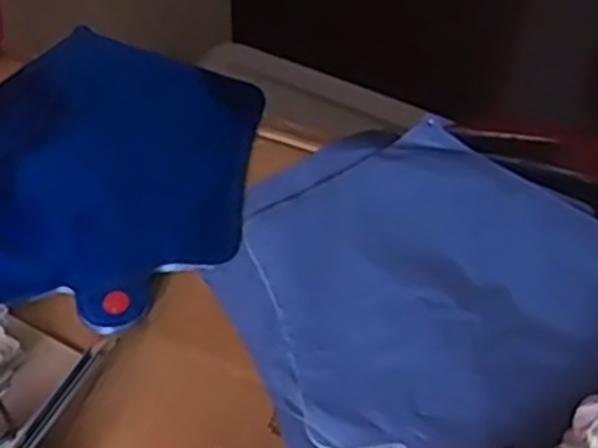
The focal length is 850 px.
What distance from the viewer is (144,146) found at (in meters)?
0.617

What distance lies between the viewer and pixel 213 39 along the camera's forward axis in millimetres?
1616

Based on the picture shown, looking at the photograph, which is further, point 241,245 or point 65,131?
point 65,131

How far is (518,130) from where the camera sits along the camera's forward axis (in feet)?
2.820

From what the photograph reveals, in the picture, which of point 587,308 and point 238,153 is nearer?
point 587,308

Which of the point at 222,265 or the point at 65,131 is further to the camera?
the point at 65,131

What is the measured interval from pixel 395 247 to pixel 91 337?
20.2 centimetres

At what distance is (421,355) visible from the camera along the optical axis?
0.521 metres

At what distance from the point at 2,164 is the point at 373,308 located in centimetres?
28.5

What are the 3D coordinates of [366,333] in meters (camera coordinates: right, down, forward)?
(0.042, 0.068, 0.530)

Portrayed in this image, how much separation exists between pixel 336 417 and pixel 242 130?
23.3 centimetres

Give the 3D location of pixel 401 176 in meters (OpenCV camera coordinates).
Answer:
(0.071, -0.033, 0.600)

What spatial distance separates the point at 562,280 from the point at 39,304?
333 mm

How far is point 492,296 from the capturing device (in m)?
0.546

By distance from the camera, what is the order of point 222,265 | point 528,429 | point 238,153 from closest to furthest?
1. point 528,429
2. point 222,265
3. point 238,153

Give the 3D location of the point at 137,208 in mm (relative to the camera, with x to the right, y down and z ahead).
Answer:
(-109, -11, 575)

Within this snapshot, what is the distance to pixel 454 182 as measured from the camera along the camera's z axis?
0.601 metres

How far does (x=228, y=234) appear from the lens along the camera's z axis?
55.7 cm

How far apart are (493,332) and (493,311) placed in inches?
0.53

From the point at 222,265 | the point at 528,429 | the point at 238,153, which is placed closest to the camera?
the point at 528,429

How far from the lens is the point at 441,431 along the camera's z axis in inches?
19.18

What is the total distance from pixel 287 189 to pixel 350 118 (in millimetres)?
667

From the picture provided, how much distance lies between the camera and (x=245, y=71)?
1.261 meters
